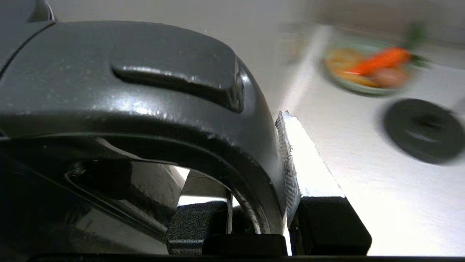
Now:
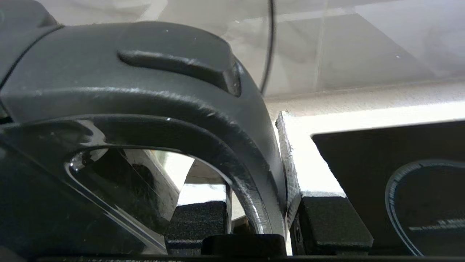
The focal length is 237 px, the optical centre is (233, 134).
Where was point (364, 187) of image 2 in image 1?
[428, 128]
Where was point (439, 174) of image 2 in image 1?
out of view
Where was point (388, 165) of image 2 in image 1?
[448, 114]
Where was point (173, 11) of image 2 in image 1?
out of view
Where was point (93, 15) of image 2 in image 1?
out of view
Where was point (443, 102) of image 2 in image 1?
out of view
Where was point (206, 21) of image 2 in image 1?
out of view
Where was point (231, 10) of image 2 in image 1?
out of view
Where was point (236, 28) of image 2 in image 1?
out of view
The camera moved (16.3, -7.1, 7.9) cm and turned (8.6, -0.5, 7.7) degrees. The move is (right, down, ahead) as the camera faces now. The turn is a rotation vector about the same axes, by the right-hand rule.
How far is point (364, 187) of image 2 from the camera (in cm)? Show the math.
In image 1: (428, 128)
Lens distortion: small
With the camera's turn undone = (428, 128) rotated by (-8.6, 0.5, -7.7) degrees = (431, 137)
Shift in x = 431 - 364 = 67 px
Pixels from centre = 431 - 233 = 198 px
Depth = (focal length * move right - pixels from centre * move ahead) / shift = (237 * 16.3 - 198 * 7.9) / 67 = (3863.1 - 1564.2) / 67 = 2298.9 / 67 = 34.3 cm
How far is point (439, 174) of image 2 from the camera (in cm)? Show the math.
In image 1: out of view, so can't triangulate
Depth by eye ≈ 33.7 cm
